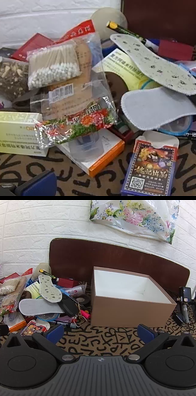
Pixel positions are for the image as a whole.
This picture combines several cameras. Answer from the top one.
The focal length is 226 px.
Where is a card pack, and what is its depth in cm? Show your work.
Location: (148, 172)
Opposite edges: (129, 162), (175, 173)
Apparent span = √((175 − 129)² + (173 − 162)²) = 47 px
Physical span ≈ 6.1 cm
Depth = focal length × physical span ÷ apparent span = 226 × 6.1 ÷ 47 = 29.3 cm
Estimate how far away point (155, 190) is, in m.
0.26
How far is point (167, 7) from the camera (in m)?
0.46
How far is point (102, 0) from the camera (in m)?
0.46
